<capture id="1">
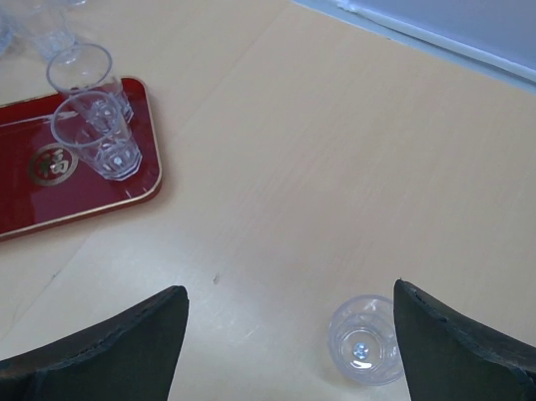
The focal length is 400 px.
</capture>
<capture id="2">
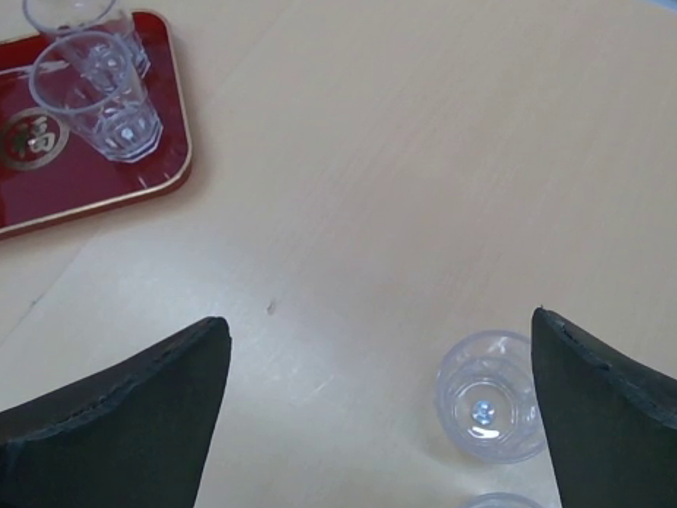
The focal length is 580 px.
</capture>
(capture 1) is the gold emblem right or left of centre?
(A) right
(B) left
(B) left
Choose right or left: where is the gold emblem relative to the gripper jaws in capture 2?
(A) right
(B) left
(B) left
